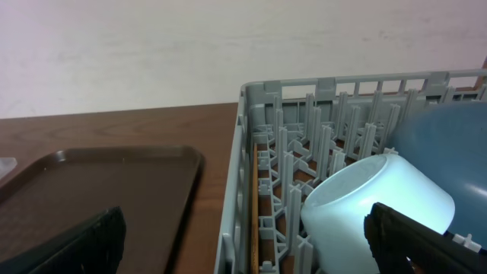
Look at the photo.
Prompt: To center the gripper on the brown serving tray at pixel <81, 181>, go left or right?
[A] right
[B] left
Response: B

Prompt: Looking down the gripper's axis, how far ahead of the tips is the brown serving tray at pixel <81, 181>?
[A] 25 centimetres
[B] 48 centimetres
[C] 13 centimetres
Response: A

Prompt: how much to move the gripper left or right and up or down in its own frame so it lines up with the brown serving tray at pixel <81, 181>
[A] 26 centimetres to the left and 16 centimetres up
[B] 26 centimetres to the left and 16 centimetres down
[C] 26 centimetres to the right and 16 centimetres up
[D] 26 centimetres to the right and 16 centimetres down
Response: B

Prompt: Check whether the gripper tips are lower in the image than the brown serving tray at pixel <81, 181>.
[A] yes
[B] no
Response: A

